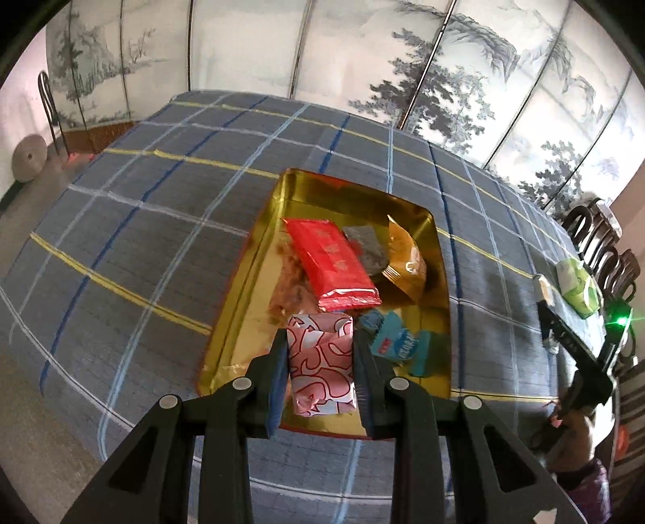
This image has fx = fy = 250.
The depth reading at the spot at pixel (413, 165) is 16.4 inches.
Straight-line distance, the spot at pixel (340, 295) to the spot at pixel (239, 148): 11.7 inches.
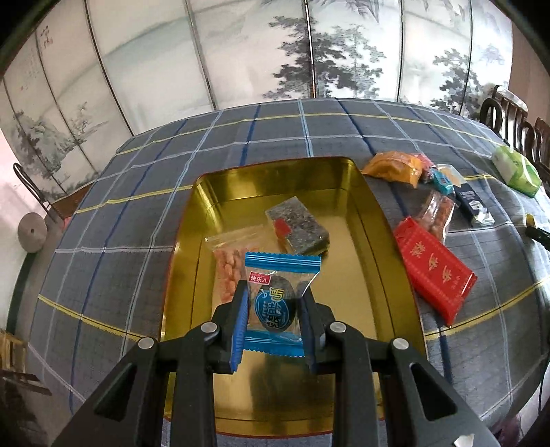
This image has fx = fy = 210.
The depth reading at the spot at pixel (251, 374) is 5.6 inches.
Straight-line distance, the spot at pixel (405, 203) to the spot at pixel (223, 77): 38.1 inches.
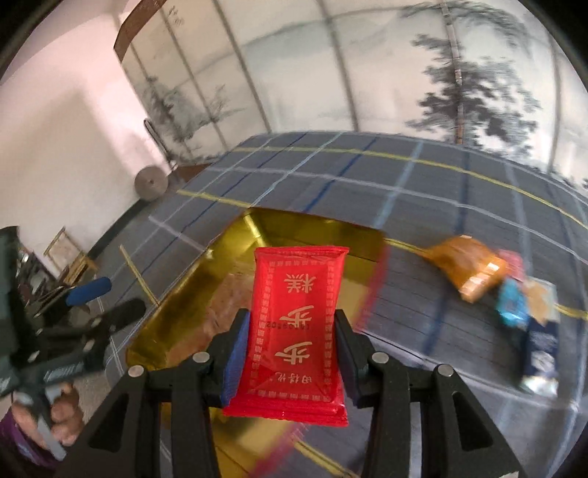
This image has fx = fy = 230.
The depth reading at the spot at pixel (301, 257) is 5.2 inches.
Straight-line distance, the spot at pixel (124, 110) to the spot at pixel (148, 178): 40.1 inches.
